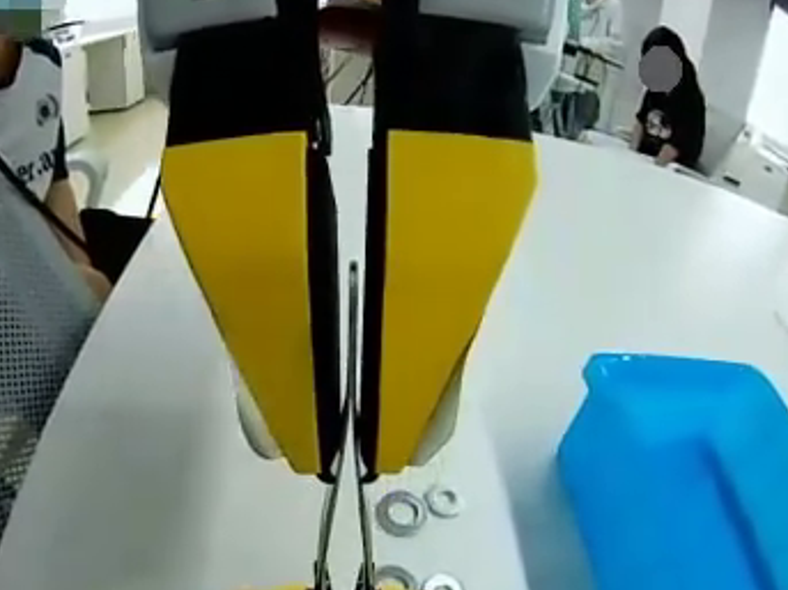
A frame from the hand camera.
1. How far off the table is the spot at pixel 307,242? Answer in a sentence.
Its height is 0.130 metres.
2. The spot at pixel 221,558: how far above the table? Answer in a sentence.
It's 0.000 metres up.
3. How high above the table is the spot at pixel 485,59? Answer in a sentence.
Its height is 0.153 metres.
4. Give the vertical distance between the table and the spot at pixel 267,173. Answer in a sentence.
Its height is 0.136 metres.
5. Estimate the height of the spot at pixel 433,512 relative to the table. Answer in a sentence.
It's 0.000 metres up.
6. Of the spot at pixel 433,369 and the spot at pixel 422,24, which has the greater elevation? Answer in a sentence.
The spot at pixel 422,24 is higher.
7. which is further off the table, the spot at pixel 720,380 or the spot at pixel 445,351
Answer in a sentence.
The spot at pixel 445,351 is higher.
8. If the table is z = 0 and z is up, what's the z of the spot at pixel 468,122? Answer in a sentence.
Its height is 0.144 metres.
